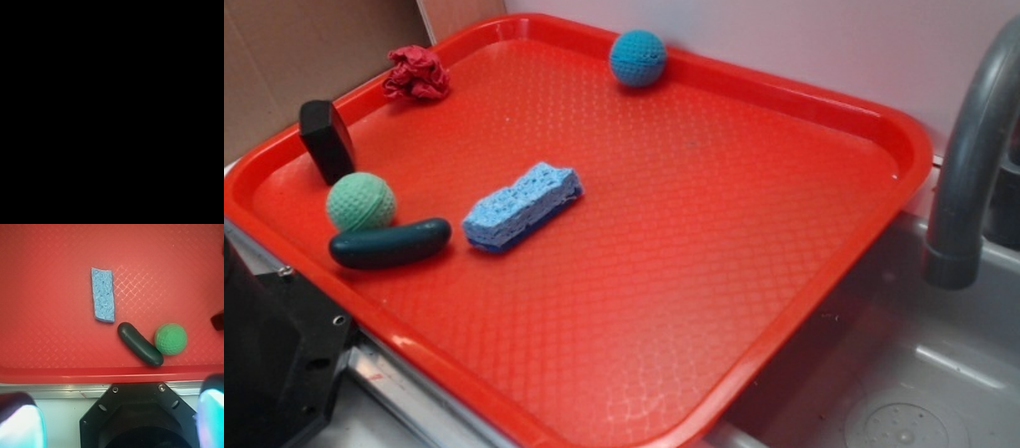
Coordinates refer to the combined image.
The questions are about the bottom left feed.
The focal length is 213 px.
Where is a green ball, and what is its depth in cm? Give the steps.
Pixel: (171, 339)
Endpoints: (155, 339), (187, 339)
Apparent size = 187 - 155 = 32 px
True size ≈ 4.0 cm
Distance = focal length × true size / apparent size = 213 × 4.0 / 32 = 26.6 cm
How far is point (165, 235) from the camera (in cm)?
30.4
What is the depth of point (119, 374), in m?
0.272
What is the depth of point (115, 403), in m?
0.262
